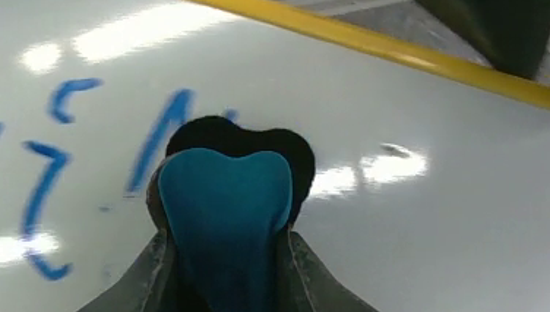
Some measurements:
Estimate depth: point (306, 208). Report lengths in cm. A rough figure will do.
I'd say 17 cm.

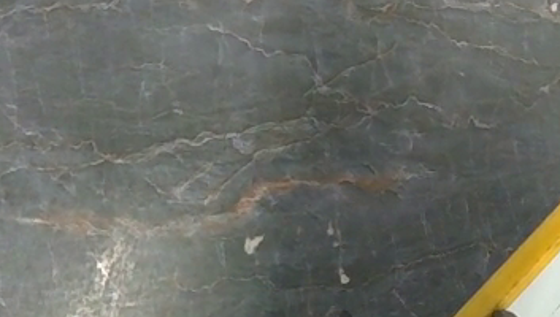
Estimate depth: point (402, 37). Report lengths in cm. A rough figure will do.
I'd say 35 cm.

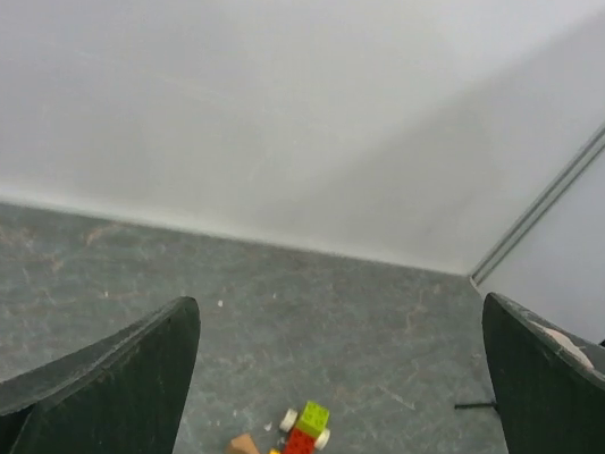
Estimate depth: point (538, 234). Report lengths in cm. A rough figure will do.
I'd say 103 cm.

